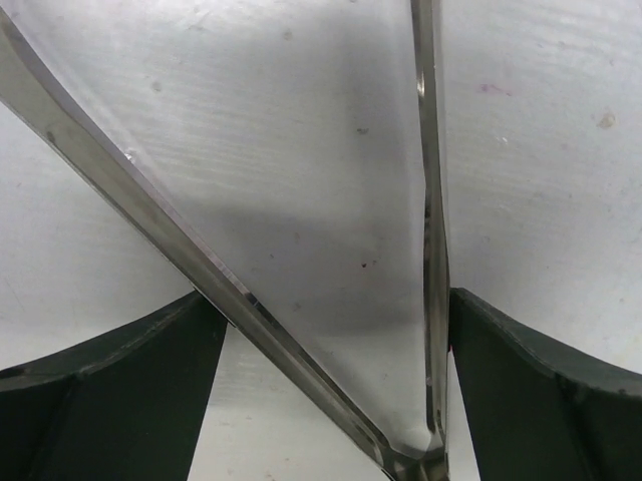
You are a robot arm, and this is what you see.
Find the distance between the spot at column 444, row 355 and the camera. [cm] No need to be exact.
17
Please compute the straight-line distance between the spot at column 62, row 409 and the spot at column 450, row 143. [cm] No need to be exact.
12
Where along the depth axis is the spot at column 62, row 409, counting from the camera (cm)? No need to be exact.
7
